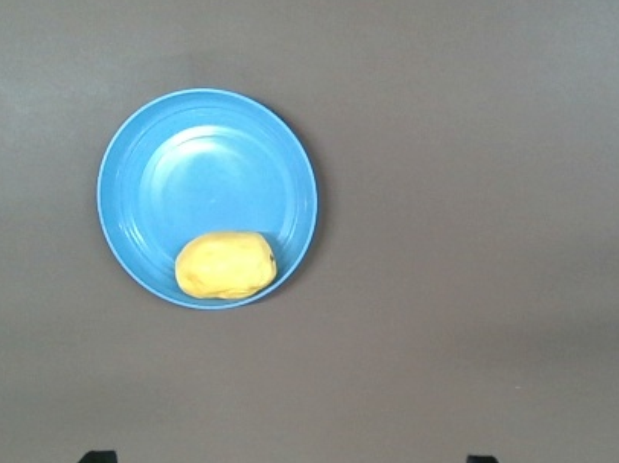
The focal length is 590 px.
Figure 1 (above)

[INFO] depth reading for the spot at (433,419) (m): 0.57
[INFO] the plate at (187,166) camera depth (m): 0.56
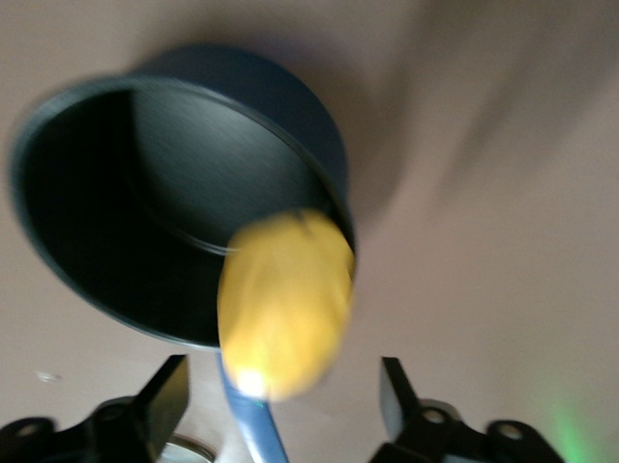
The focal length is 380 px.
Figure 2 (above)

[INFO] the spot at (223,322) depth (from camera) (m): 0.18
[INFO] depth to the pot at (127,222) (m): 0.25
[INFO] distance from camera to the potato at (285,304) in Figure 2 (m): 0.17
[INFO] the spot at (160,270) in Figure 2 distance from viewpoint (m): 0.26
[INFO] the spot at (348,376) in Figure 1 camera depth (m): 0.58
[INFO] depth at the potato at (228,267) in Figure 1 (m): 0.52
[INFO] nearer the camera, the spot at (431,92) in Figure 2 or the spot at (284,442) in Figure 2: spot at (431,92) in Figure 2
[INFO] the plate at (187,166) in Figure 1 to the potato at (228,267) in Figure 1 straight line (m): 0.11
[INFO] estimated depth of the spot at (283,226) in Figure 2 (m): 0.19
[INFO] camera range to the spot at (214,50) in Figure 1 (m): 0.55
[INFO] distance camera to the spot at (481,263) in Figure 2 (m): 0.28
